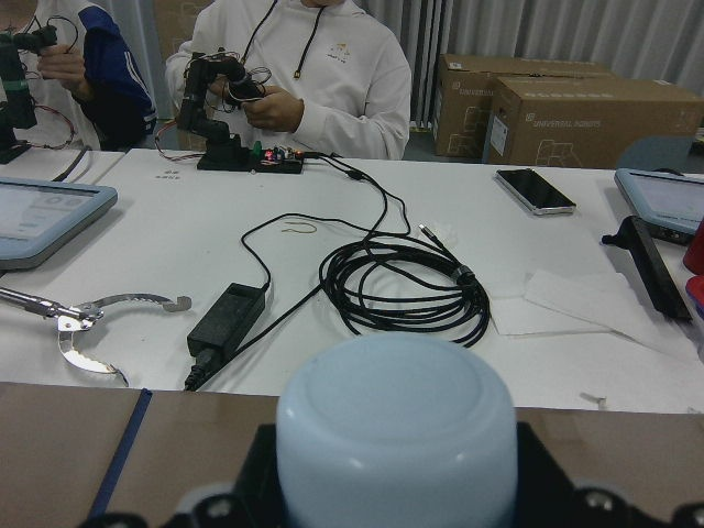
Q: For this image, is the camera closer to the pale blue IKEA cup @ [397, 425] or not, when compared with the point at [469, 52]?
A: yes
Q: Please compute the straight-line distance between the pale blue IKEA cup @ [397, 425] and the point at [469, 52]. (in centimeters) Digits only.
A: 320.4
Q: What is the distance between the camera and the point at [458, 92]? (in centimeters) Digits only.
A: 271.4
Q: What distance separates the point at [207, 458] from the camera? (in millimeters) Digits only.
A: 381
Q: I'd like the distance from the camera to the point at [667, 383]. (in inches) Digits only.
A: 22.0
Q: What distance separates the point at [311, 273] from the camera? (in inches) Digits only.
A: 27.9
